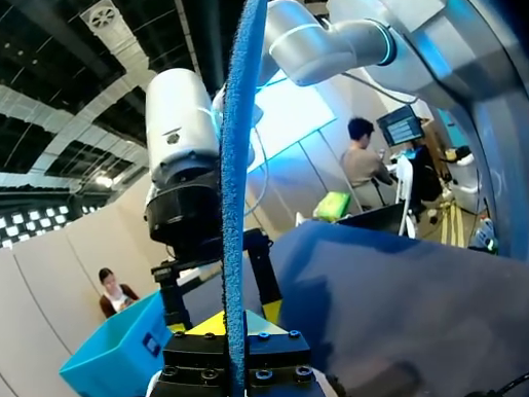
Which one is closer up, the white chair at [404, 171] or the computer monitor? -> Should be the white chair.
